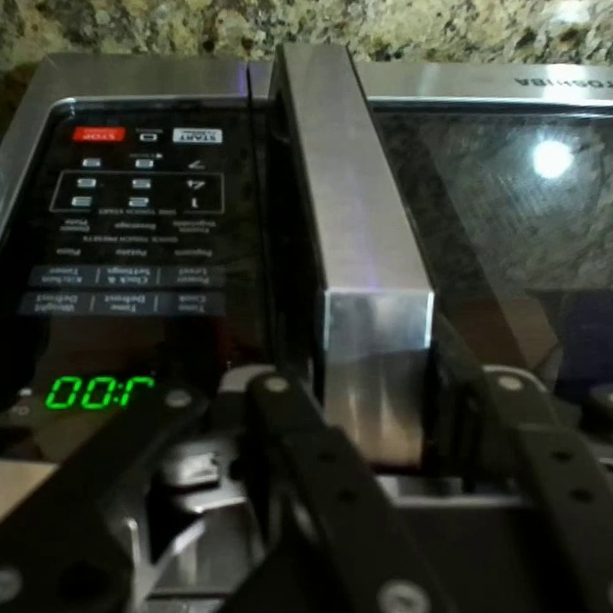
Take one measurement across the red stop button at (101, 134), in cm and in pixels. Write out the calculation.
Real size ~ 2.0 cm
Edge pixels: (73, 134), (124, 134)
Size in pixels = 124 - 73 = 51 px
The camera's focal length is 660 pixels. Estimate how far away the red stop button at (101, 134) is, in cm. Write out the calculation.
Distance = focal length * real size / size in pixels = 660 * 2.0 / 51 = 25.9 cm
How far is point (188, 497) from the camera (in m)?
0.118
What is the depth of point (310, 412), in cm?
11.6
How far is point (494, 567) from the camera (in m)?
0.085
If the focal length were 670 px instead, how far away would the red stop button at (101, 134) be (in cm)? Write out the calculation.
Distance = focal length * real size / size in pixels = 670 * 2.0 / 51 = 26.3 cm
